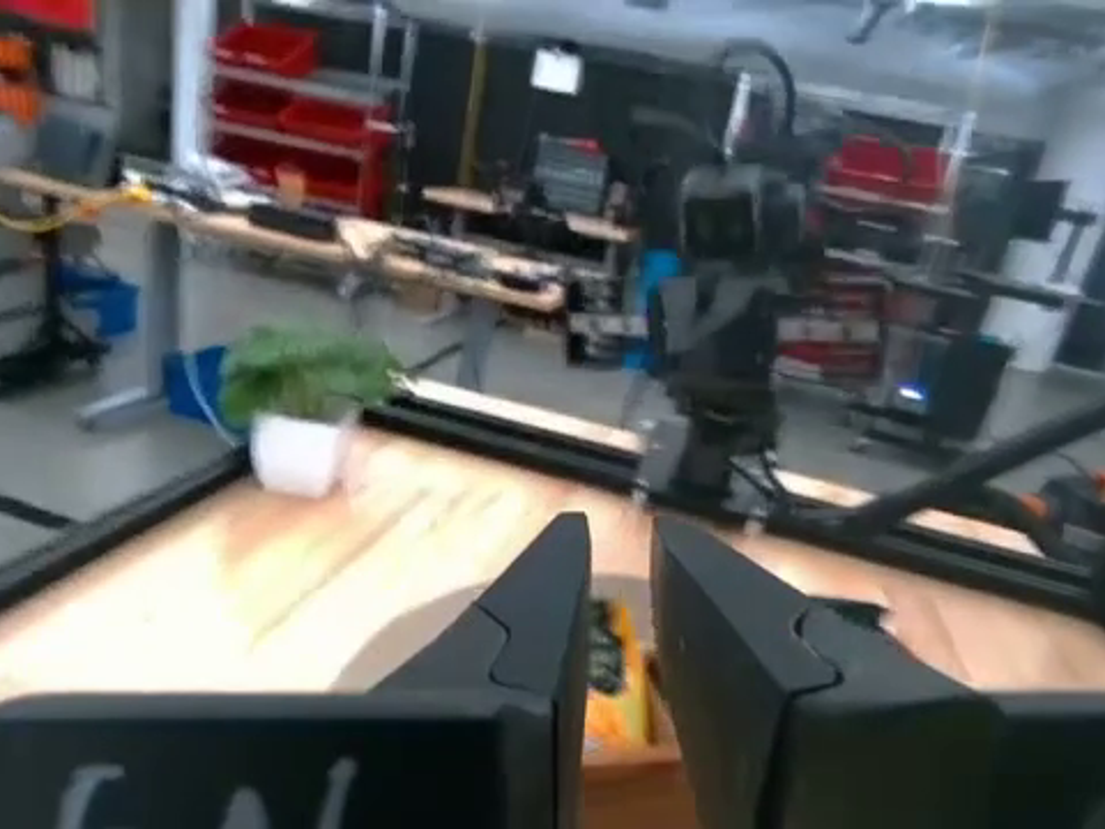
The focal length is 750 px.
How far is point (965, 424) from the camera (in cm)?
374.1
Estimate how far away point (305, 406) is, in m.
0.56
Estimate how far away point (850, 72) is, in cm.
419.9
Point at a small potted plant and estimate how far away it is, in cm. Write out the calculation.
Pixel: (300, 376)
Endpoints: (253, 463), (334, 332)
Size in the image = sqrt((334 - 253)**2 + (463 - 332)**2) = 154 px
True size ~ 12.0 cm
Distance = focal length * true size / size in the image = 750 * 12.0 / 154 = 58.4 cm
